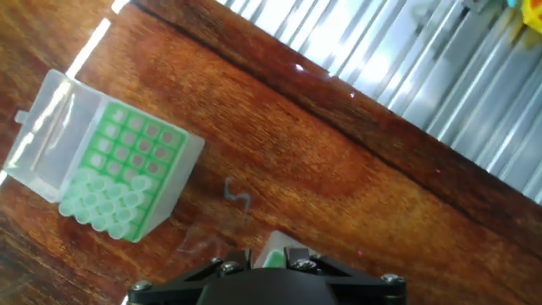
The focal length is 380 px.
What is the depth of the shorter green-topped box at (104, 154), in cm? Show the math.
Actual span ≈ 12.3 cm
Opposite edges: (75, 219), (127, 105)
Span in the image = √((127 − 75)² + (219 − 105)²) = 125 px
Distance = focal length × actual span ÷ span in the image = 380 × 12.3 ÷ 125 = 37.4 cm
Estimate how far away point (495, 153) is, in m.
0.53
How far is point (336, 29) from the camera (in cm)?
52.8
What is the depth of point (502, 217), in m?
0.52
